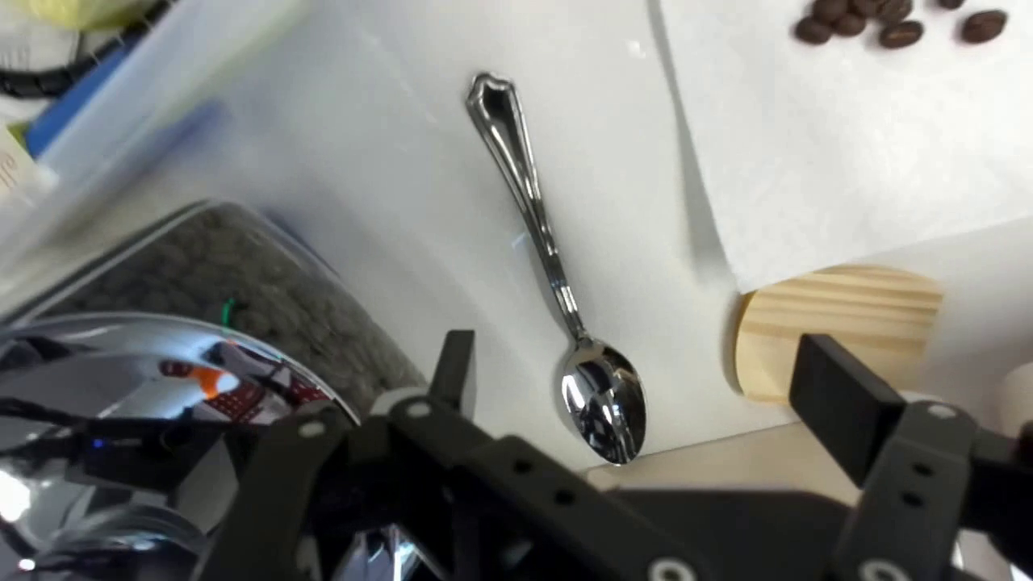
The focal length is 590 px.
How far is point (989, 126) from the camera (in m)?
0.195
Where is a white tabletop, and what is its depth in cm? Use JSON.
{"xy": [621, 202], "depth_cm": 22.8}
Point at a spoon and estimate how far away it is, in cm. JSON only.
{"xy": [549, 255], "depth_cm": 23.8}
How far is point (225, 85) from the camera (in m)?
0.234
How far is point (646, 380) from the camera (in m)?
0.261
